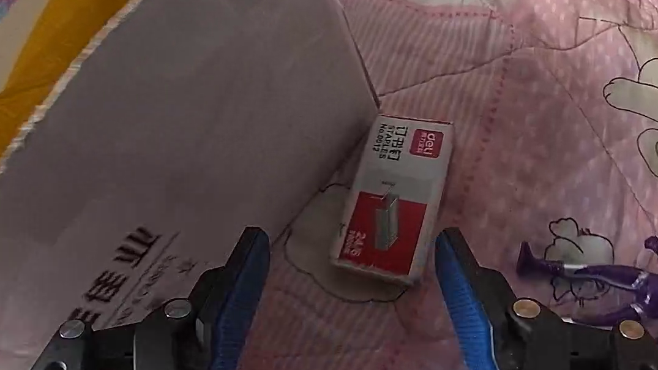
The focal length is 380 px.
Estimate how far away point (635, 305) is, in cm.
10.5
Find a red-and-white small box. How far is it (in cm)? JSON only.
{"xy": [387, 232], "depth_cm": 14.3}
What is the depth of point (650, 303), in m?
0.101
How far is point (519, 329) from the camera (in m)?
0.069
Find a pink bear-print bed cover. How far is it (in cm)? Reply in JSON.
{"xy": [628, 78], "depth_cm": 15.7}
